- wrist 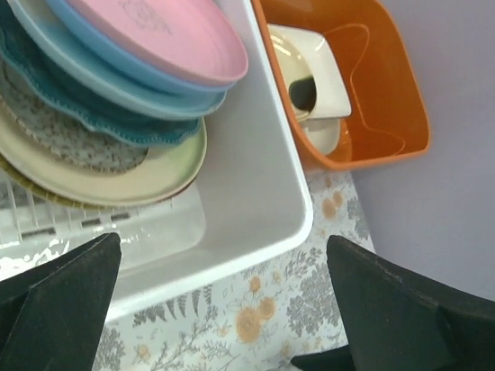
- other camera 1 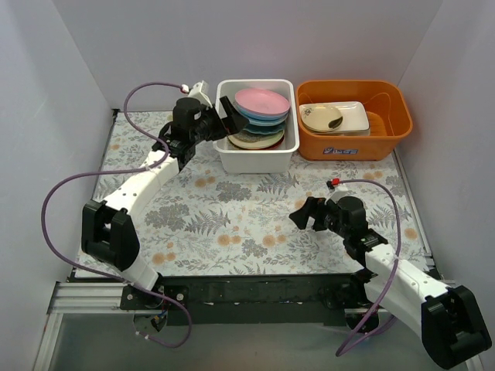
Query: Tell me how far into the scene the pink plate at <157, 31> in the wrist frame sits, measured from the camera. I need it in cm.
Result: 31.6
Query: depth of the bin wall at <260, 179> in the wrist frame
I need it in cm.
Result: 37.0
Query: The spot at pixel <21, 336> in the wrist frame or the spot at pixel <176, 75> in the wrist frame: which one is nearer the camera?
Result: spot at pixel <21, 336> in the wrist frame
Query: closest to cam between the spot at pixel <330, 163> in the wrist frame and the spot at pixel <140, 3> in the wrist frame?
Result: spot at pixel <140, 3> in the wrist frame
